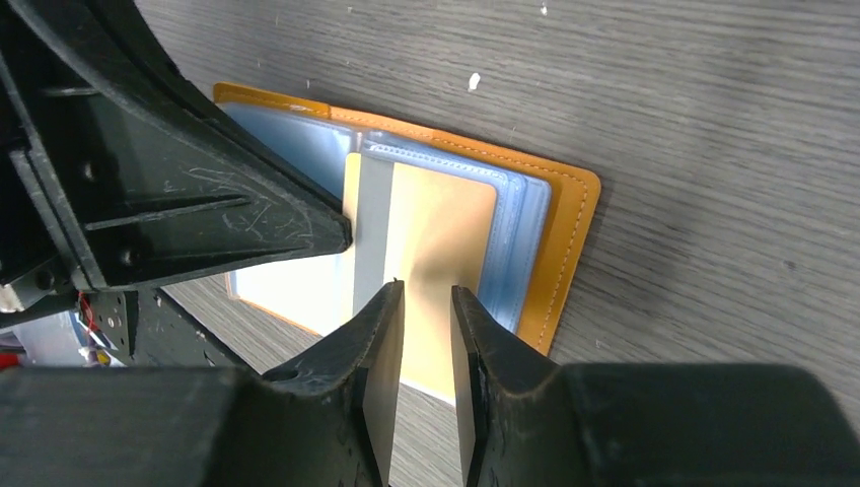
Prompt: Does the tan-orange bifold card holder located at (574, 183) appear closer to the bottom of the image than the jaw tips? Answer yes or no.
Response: No

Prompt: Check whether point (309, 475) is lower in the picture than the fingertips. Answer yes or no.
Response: Yes

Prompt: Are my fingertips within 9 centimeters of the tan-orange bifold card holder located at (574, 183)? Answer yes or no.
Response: Yes

